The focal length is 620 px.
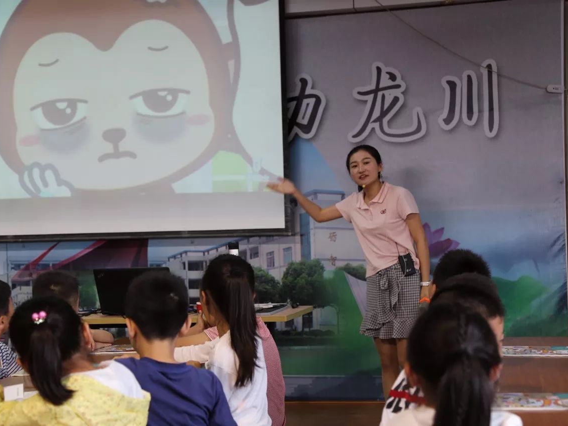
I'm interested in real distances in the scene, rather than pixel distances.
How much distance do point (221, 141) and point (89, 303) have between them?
135 centimetres

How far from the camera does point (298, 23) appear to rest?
3.83m

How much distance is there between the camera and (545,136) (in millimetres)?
3524

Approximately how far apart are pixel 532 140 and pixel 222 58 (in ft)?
6.29

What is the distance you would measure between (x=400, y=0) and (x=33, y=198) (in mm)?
2632

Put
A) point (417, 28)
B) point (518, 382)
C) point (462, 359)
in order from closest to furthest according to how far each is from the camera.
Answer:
point (462, 359)
point (518, 382)
point (417, 28)

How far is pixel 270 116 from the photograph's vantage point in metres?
3.78

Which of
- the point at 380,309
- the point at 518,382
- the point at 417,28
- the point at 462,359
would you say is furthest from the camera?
the point at 417,28

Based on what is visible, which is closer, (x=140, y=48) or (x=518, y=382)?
(x=518, y=382)

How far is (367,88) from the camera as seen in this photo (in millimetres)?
3736

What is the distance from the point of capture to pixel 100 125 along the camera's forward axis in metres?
4.01

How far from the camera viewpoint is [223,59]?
3860mm

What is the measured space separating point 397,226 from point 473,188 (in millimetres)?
753

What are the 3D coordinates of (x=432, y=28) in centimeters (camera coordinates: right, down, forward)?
(88, -109, 367)

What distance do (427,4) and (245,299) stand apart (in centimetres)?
254

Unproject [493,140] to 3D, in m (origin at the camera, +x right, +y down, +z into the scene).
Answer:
(1.22, -0.42, 3.60)

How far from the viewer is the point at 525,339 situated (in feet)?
7.73

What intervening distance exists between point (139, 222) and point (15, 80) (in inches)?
49.8

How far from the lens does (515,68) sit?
3566 mm

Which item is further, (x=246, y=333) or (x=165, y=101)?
(x=165, y=101)

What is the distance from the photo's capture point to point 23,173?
4100 mm

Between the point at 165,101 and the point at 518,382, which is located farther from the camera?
the point at 165,101

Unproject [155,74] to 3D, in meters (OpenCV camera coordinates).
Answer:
(-0.81, -0.87, 3.94)
